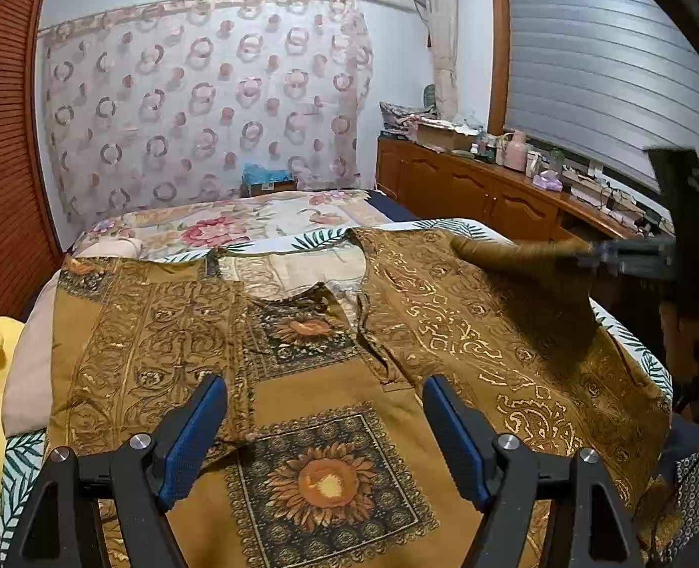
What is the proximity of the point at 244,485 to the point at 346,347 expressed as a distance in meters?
0.127

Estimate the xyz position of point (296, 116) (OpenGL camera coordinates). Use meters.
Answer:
(-0.326, 1.112, -1.827)

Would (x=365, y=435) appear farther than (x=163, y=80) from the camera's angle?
No

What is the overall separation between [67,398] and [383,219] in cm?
120.5

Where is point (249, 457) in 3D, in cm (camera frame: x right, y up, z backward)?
(-5.7, -10.1, -15.4)

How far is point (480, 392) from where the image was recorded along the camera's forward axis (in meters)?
0.205

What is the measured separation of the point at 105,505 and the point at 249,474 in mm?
96

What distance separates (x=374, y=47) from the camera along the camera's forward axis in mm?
1768

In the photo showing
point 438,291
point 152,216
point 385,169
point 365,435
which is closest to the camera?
point 365,435

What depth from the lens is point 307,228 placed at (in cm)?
110.6

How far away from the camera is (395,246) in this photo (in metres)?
0.392

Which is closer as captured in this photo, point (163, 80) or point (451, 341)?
point (451, 341)

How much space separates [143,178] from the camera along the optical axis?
1554mm

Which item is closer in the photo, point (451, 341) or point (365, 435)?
point (365, 435)

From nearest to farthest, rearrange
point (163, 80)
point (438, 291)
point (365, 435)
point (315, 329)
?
1. point (365, 435)
2. point (315, 329)
3. point (438, 291)
4. point (163, 80)

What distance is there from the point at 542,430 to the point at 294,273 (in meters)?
0.276

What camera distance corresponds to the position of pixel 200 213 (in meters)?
1.178

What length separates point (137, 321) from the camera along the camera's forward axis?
219 mm

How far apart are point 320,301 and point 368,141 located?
216.9cm

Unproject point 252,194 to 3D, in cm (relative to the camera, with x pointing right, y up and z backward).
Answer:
(-56.7, 53.9, -173.7)

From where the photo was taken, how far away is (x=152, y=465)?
0.057 m

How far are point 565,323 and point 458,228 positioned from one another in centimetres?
26.4

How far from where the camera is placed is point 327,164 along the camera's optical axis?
2.073 m
